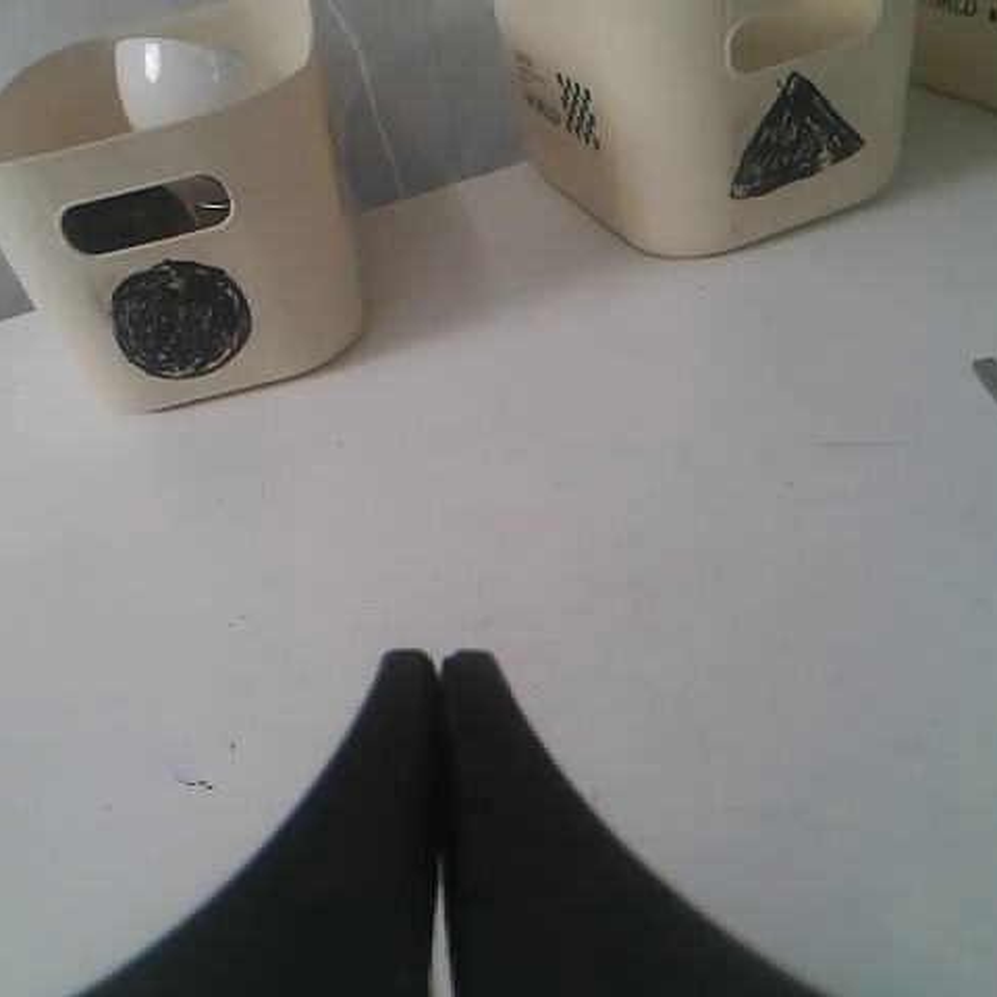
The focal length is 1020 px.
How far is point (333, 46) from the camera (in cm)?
70.2
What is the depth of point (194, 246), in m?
0.468
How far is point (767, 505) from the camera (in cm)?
36.5
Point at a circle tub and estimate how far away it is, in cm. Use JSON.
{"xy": [158, 229], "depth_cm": 47.7}
